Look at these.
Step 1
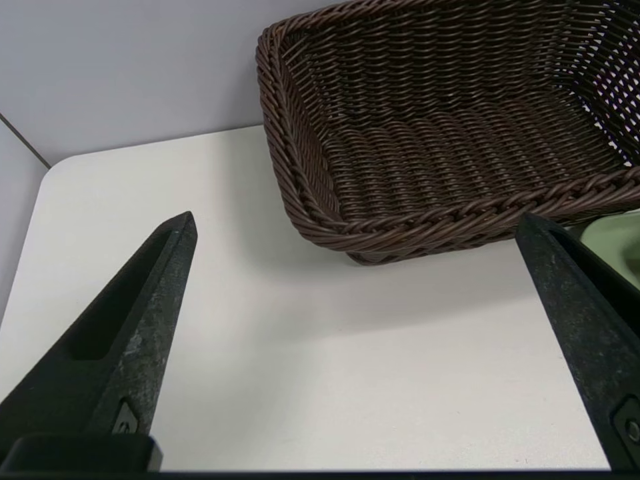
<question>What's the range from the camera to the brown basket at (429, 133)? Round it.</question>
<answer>around 37 cm</answer>
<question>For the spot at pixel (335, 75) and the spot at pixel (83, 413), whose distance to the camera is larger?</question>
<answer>the spot at pixel (335, 75)</answer>
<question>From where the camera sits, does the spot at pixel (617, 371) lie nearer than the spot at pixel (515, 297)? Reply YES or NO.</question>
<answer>YES</answer>
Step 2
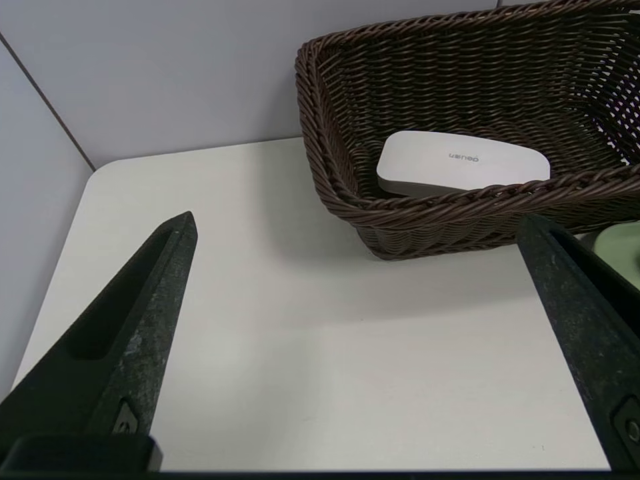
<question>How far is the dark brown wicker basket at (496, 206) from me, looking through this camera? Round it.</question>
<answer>around 23 cm</answer>
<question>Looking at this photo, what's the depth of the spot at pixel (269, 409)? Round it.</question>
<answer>around 28 cm</answer>
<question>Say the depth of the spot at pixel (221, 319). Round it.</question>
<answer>around 32 cm</answer>
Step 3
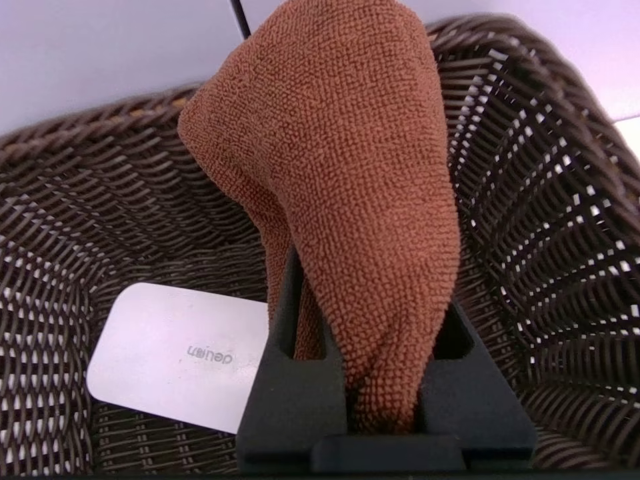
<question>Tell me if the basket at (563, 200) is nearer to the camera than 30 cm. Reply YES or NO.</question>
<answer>YES</answer>
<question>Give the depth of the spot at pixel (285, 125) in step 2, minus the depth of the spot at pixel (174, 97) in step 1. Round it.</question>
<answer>6 cm</answer>
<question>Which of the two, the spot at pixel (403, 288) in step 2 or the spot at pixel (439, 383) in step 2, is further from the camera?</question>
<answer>the spot at pixel (403, 288) in step 2</answer>
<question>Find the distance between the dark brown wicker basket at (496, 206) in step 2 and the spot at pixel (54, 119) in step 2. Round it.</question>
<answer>around 39 cm</answer>
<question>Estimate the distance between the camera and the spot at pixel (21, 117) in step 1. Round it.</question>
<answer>around 37 cm</answer>
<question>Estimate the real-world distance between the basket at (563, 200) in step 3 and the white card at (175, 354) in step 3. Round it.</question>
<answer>around 18 cm</answer>
